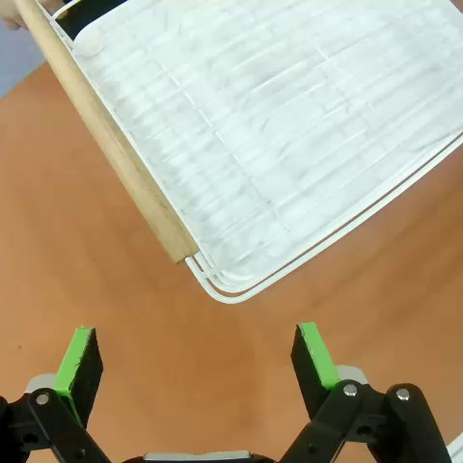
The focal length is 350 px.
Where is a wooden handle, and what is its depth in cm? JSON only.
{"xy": [164, 221], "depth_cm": 15.7}
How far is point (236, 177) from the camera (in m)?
0.289
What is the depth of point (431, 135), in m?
0.271
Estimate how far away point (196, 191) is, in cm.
29.0
